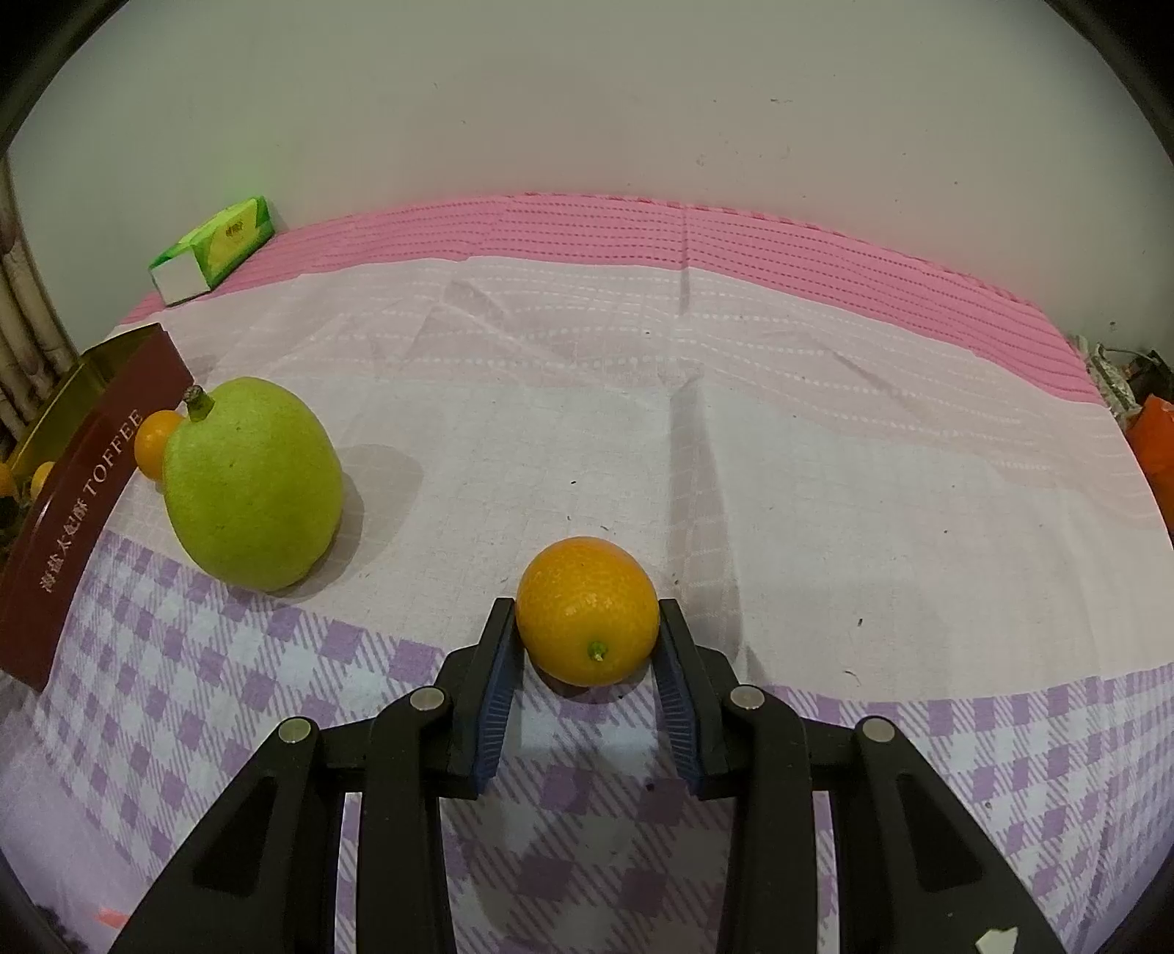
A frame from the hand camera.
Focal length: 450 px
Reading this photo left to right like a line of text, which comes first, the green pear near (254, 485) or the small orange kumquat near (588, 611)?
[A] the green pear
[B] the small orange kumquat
[A] the green pear

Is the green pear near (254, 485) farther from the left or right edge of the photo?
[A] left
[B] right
[B] right

